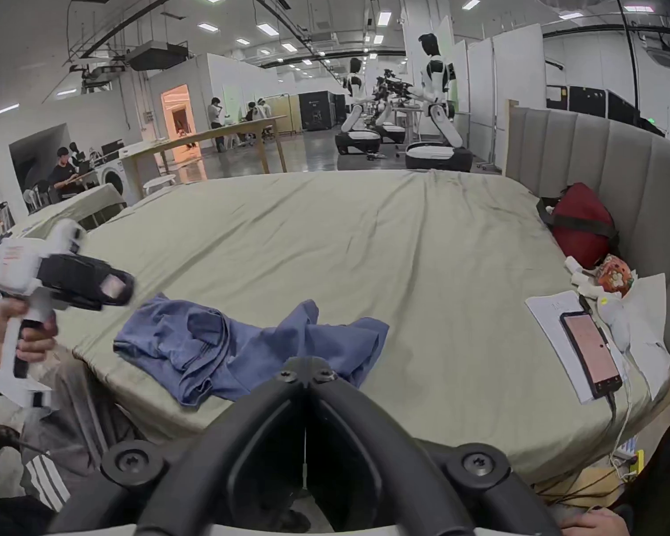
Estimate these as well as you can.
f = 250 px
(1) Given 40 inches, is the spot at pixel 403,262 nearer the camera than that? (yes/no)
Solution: Yes
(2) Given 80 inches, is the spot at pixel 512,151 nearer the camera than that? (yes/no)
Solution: Yes
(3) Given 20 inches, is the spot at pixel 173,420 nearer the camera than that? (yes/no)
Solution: Yes
